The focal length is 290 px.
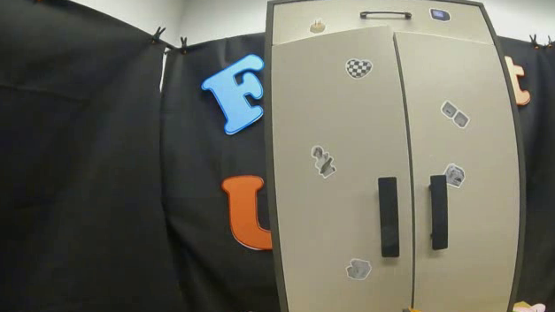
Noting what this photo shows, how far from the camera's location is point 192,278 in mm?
1027

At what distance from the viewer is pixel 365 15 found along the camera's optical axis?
535 mm

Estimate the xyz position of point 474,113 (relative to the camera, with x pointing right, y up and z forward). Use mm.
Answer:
(351, 102, 421)

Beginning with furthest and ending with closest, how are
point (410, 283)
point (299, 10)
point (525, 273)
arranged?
point (525, 273)
point (299, 10)
point (410, 283)

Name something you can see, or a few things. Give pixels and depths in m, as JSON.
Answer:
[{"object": "pale shoe cabinet", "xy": [390, 137], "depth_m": 0.425}]

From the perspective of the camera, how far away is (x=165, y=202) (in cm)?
108.3

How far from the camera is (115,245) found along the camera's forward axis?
2.566ft

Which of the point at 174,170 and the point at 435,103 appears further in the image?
the point at 174,170

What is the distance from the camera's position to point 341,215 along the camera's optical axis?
17.16 inches

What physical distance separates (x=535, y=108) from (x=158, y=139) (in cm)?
160.3

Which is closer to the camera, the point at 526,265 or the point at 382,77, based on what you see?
the point at 382,77

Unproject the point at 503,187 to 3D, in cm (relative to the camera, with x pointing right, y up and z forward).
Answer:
(41.2, -5.4, 39.8)

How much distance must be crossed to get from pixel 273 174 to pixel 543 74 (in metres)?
1.39

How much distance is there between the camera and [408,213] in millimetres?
402

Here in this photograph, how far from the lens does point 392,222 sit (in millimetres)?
403

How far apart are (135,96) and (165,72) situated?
0.26 m

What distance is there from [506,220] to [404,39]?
0.44 metres

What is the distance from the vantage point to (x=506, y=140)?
408mm
